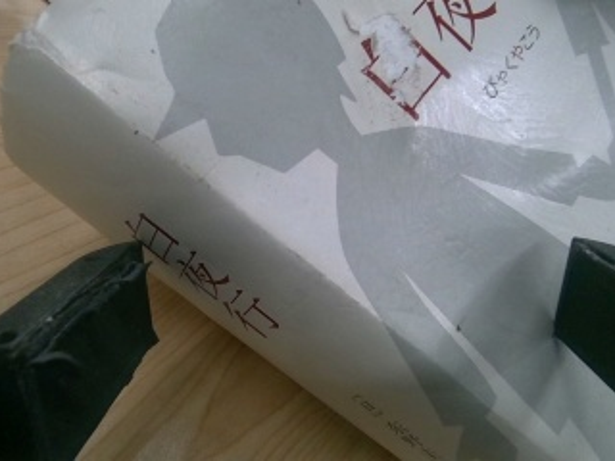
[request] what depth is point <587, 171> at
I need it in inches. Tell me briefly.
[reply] Point <587, 171> sits 4.2 in from the camera.
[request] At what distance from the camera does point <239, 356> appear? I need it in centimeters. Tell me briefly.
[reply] Point <239, 356> lies at roughly 13.4 cm from the camera.
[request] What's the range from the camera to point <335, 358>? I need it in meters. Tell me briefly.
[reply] Looking through the camera, point <335, 358> is about 0.084 m away.
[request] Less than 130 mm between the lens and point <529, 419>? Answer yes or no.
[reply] Yes
